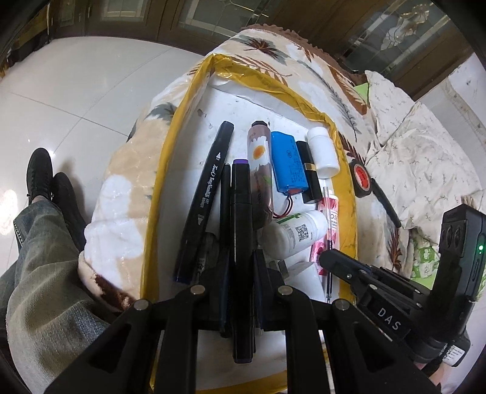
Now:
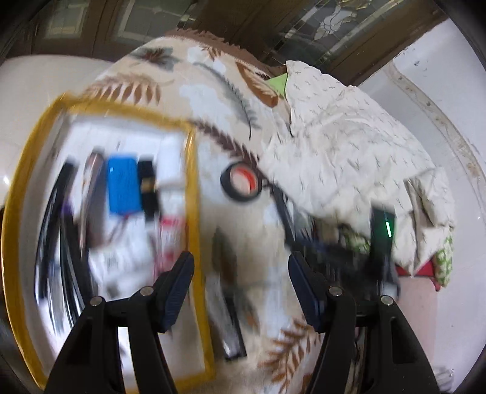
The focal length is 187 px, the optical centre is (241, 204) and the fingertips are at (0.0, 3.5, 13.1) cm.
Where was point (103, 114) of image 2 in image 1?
[258, 88]
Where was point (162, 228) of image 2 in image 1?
[327, 208]
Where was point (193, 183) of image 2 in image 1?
[346, 173]
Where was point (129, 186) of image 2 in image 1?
[297, 163]
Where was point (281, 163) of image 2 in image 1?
[380, 168]
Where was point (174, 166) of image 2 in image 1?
[332, 154]
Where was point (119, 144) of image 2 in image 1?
[269, 121]
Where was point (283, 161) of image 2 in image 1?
[381, 167]
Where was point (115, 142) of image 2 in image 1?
[266, 118]
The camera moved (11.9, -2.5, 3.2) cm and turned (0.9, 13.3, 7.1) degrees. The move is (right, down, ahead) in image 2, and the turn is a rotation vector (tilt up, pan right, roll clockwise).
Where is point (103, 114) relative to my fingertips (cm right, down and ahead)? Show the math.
Same point in image 1: (258, 88)
Lens distortion: too large to triangulate
Estimated depth ≈ 15.2 cm
Right of the camera ≈ -15.9 cm
Down from the camera ≈ -10.4 cm
From the fingertips = (right, down, depth) − fingertips = (-15.9, -10.4, 15.2) − (0.0, 3.5, 13.1) = (-15.9, -13.9, 2.1) cm
Would the fingertips close on that exact spot? no
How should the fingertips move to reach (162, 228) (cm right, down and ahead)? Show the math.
Same point in image 1: (327, 208)
Lens distortion: too large to triangulate
Estimated depth ≈ 16.7 cm
Right of the camera ≈ -7.6 cm
Down from the camera ≈ 2.3 cm
From the fingertips = (right, down, depth) − fingertips = (-7.6, 2.3, 16.7) − (0.0, 3.5, 13.1) = (-7.6, -1.2, 3.6) cm
Would the fingertips close on that exact spot? no
